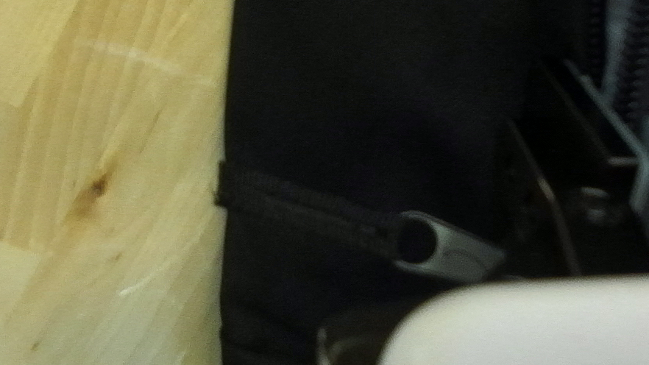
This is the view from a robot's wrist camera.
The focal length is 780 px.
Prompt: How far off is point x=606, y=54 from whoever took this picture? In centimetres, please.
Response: 14.7 cm or so.

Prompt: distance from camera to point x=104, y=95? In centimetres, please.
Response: It's roughly 23.2 cm from the lens.

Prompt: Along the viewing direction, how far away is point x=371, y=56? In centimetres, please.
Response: Estimated at 21.1 cm.

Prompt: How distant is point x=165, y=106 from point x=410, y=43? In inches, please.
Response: 3.3 in or so.

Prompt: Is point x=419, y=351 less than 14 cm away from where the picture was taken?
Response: Yep

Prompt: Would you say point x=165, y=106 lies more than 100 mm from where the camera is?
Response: Yep

